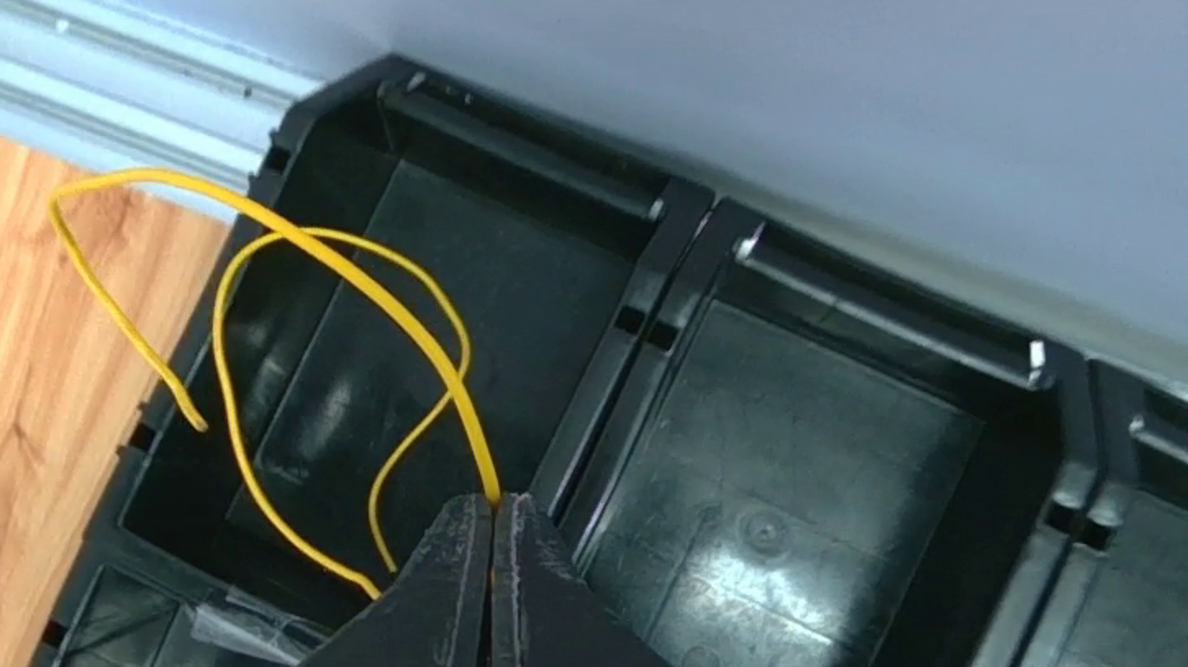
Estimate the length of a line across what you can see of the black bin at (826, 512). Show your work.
Actual size ≈ 11.9 cm
Opposite edges: (620, 398), (1046, 588)
Apparent size = √((1046 - 620)² + (588 - 398)²) = 466 px
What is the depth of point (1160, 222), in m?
0.24
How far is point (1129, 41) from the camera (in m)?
0.17
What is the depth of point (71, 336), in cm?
39.5
